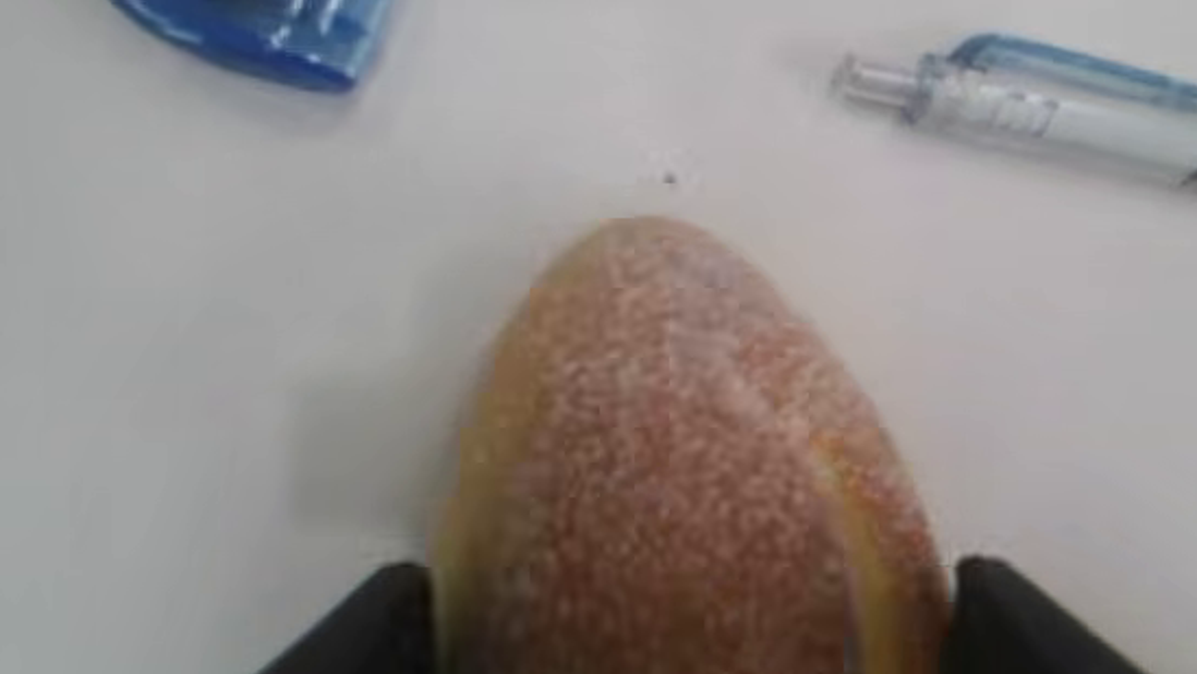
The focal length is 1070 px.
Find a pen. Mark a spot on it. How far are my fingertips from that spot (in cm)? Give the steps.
Where the fingertips would meet: at (690, 639), depth ≈ 12.0 cm
Pen: at (1006, 92), depth ≈ 15.3 cm
Forward = object depth - fingertip depth = 15.3 - 12.0 = 3.3 cm
Right of the fingertips ≈ 4.5 cm
Down from the fingertips ≈ -6.9 cm
Straight-line distance = √(forward² + right² + down²) = √(3.3² + 4.5² + (-6.9)²) = 8.9 cm
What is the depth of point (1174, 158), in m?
0.156
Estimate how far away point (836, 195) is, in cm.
16.3
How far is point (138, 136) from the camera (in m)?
0.158
